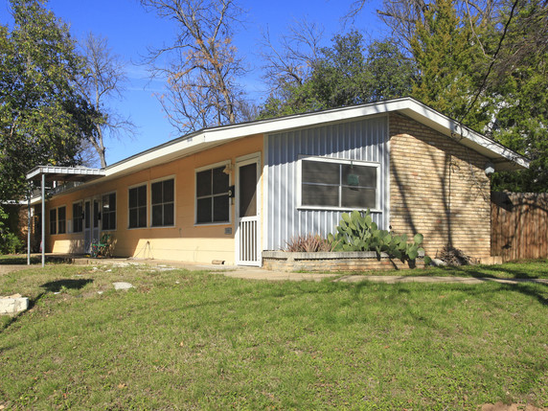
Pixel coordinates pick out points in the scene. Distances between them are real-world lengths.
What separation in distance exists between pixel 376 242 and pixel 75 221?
15.8 meters

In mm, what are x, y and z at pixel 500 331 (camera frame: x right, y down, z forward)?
(2437, 1350, 5398)

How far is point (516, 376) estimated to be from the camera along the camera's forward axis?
4492mm

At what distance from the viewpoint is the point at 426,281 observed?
789 centimetres

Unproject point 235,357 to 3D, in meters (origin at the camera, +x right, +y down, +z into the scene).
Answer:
(-0.37, 1.47, 4.84)

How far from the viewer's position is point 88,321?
622 cm

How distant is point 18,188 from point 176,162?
13.0ft

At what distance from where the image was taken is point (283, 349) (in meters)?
4.96

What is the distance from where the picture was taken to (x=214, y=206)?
39.4ft

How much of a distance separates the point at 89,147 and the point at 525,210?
3535 cm

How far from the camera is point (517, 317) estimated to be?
5784 millimetres

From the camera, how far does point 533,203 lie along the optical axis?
14306 millimetres

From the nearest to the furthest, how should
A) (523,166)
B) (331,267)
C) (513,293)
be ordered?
(513,293) < (331,267) < (523,166)

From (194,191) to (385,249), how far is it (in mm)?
5155

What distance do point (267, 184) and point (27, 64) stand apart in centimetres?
841

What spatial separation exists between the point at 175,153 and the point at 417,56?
1251 centimetres

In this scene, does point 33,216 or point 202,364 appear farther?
point 33,216

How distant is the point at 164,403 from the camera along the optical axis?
4170 millimetres

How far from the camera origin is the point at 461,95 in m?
18.1

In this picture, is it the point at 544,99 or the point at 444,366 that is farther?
the point at 544,99

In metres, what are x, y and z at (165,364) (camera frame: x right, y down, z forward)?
(-1.04, 1.52, 4.80)

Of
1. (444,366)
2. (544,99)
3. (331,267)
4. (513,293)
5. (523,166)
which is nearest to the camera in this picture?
(444,366)
